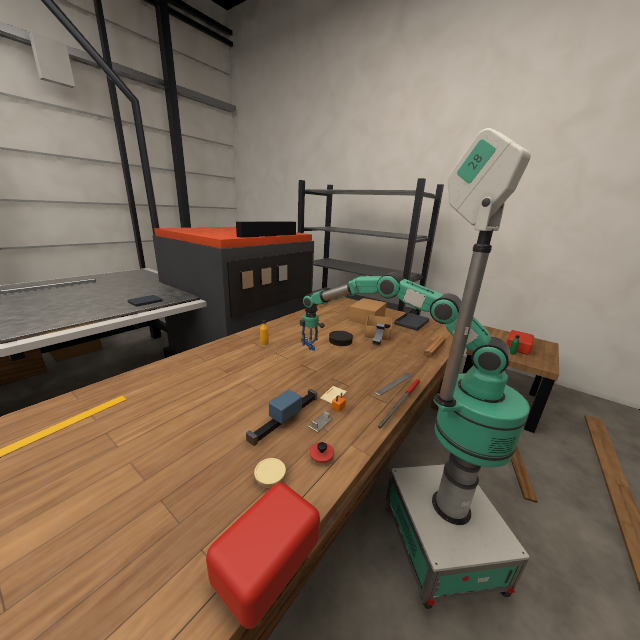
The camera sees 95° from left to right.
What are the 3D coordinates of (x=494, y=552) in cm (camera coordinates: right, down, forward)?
(82.2, 109.6, 137.1)

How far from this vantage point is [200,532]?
89.0cm

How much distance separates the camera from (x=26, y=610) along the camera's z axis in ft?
2.311

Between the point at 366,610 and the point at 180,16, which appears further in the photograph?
the point at 180,16

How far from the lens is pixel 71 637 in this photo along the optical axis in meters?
0.665

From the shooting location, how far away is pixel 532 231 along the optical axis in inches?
125.37

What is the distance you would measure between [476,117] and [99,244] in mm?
5233

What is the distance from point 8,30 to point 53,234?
2092mm

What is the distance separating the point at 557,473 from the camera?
7.255ft

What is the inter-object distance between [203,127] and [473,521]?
6.304 meters

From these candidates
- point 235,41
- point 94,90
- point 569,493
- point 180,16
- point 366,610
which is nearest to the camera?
point 366,610

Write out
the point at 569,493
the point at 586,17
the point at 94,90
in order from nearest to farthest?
the point at 569,493
the point at 586,17
the point at 94,90

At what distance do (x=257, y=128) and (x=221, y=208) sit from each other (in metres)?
1.549

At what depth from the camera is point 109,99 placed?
397.8 centimetres

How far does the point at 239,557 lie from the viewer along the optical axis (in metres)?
0.709

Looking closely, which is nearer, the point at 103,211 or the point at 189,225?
the point at 103,211

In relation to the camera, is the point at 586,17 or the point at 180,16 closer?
the point at 586,17

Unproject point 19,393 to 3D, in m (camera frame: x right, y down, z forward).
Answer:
(-2.872, 0.703, 2.781)

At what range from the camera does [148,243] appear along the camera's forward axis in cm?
482.8

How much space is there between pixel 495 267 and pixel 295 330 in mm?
2650

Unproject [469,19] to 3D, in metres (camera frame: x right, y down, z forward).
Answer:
(1.567, -3.150, 3.050)

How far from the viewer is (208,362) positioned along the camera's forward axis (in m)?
1.836

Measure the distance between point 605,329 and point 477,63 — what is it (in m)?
3.115
